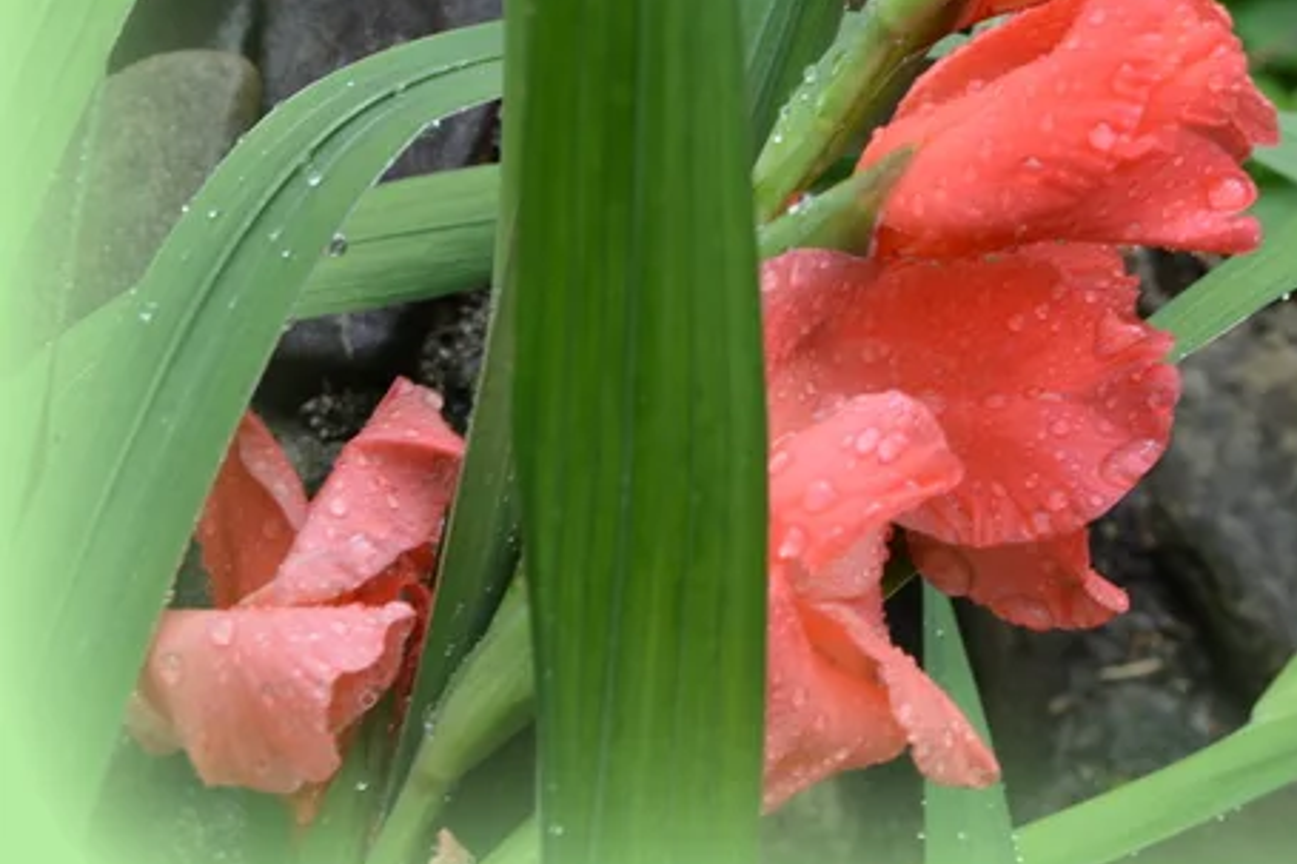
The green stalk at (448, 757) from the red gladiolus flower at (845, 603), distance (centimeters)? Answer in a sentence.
distance from the green stalk at (448, 757) to the red gladiolus flower at (845, 603) is roughly 10.2 centimeters
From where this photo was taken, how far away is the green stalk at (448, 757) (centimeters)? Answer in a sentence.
From the viewpoint of this photo, the green stalk at (448, 757) is 59.8 centimeters away.
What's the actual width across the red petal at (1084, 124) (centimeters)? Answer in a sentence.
A grasp on the red petal at (1084, 124) requires a jaw opening of about 4.7 centimeters.
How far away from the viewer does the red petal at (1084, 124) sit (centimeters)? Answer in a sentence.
Seen from the camera, the red petal at (1084, 124) lies at a depth of 52.8 centimeters.
